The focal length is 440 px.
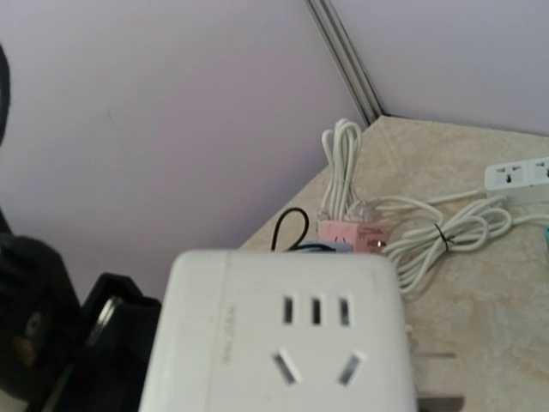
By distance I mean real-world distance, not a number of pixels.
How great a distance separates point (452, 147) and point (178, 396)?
65.9cm

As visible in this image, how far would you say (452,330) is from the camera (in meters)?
0.43

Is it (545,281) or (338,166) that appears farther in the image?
(338,166)

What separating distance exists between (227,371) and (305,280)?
0.090 ft

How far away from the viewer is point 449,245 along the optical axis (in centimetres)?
49.4

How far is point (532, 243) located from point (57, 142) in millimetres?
632

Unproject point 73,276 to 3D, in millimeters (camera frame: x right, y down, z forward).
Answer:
(-308, 110, 644)

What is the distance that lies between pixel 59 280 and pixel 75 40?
0.56 metres

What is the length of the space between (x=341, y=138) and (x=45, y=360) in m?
0.47

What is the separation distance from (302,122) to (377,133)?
0.466 feet

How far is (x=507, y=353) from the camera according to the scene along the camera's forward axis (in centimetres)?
37.5

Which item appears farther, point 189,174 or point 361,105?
point 361,105

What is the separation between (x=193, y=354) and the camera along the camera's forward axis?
8.7 centimetres

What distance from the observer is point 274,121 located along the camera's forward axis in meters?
0.77

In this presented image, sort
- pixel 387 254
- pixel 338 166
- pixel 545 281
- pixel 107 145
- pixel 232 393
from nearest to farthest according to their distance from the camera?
pixel 232 393 → pixel 545 281 → pixel 387 254 → pixel 338 166 → pixel 107 145

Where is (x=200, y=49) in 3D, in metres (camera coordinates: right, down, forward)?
(-0.111, -0.250, 0.669)

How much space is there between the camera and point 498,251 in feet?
1.53

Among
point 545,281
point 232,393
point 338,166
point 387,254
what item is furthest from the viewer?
point 338,166

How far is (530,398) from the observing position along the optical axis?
1.087ft

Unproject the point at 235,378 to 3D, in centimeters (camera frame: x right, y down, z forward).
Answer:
(-0.7, 3.4, 8.2)

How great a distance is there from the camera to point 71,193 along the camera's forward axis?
61.6 centimetres

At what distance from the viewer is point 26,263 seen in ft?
0.32
